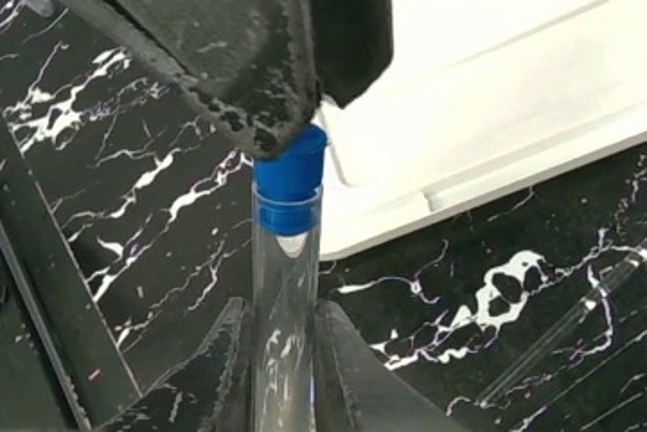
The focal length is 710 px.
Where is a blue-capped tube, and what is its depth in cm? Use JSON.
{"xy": [286, 182], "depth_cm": 12.1}
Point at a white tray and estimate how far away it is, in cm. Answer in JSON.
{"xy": [547, 56], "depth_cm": 36.9}
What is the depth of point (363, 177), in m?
0.374
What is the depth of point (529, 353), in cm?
31.4
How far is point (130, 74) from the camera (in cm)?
47.5
